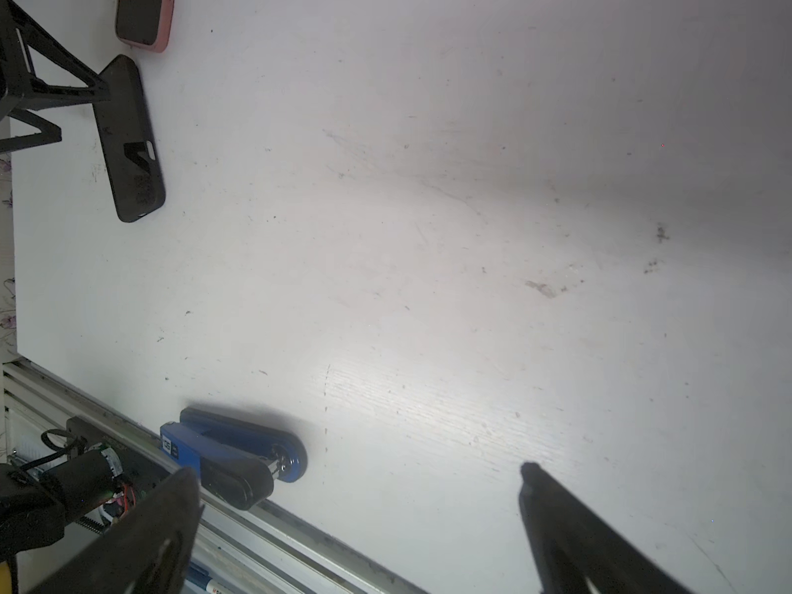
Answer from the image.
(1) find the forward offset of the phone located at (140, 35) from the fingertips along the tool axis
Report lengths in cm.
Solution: Around 34.2 cm.
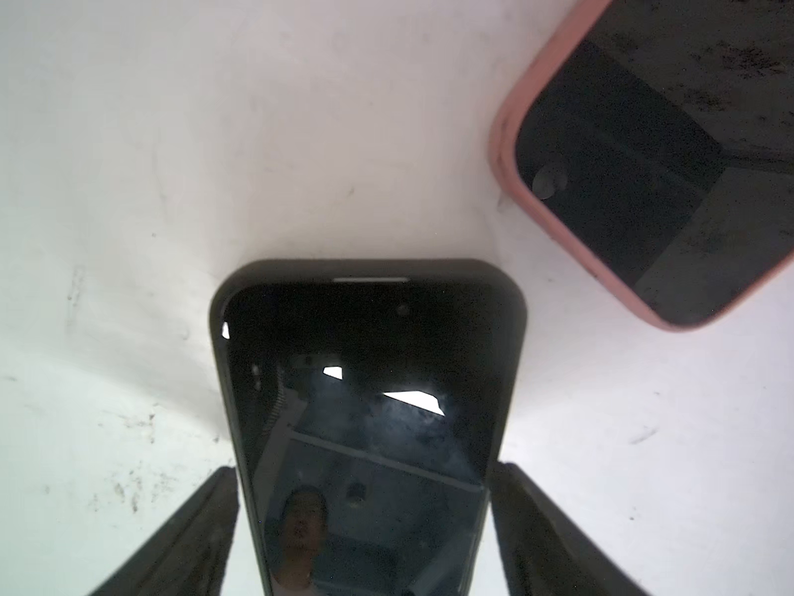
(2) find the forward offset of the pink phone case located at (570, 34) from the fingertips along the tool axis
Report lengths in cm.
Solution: Around 1.0 cm.
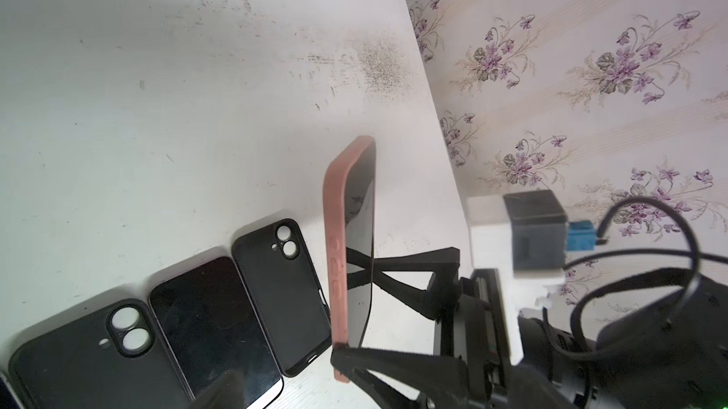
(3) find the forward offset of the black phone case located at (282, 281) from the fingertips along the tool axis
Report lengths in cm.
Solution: Around 19.6 cm.
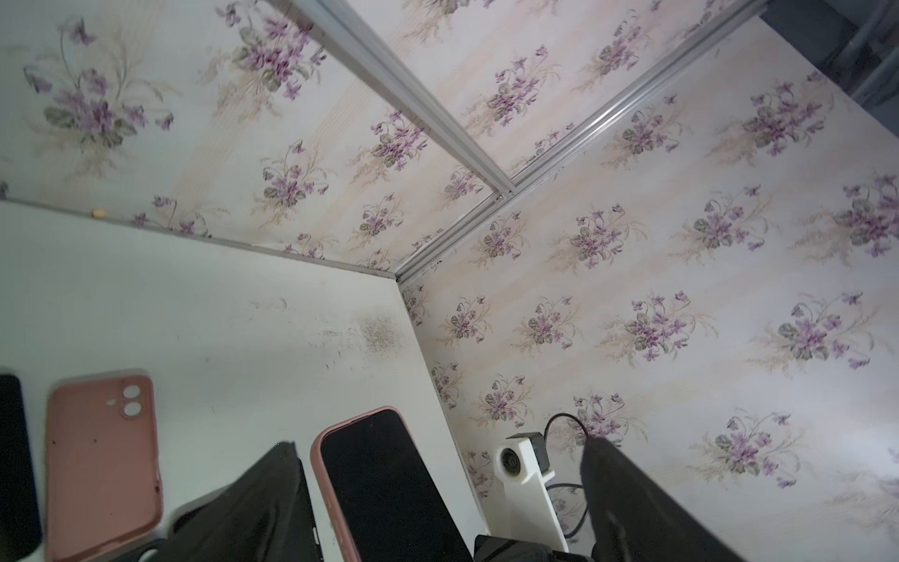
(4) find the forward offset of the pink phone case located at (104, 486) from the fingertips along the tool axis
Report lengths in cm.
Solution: Around 12.2 cm.
